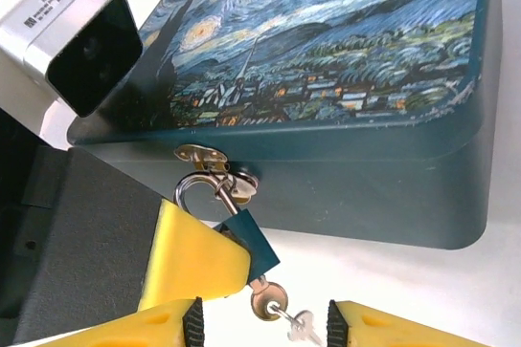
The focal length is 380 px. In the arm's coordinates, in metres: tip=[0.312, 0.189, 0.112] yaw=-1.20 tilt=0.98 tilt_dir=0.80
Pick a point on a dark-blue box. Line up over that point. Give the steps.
Dark-blue box: pixel (340, 74)
Going straight down, the gripper lands at: (378, 328)
Error right in the image ≈ 0.023 m, ignoring height (the point only appears left of the landing spot because of the viewpoint)
Error up in the image ≈ 0.068 m
Image right, in the arm's axes = (cos(yaw), sin(yaw)) = (cos(-1.20), sin(-1.20)) = (0.362, -0.932)
Image up, in the arm's axes = (-sin(yaw), cos(yaw)) = (0.932, 0.362)
Move = error right * image right + error up * image up = 0.023 * (0.362, -0.932) + 0.068 * (0.932, 0.362) = (0.072, 0.003) m
Goal = tip + move = (0.312, 0.189) + (0.072, 0.003) = (0.384, 0.192) m
Length of the move = sqrt(0.072^2 + 0.003^2) = 0.072 m
Lined up before moving (within 0.02 m)? 0.072 >= 0.02, so no
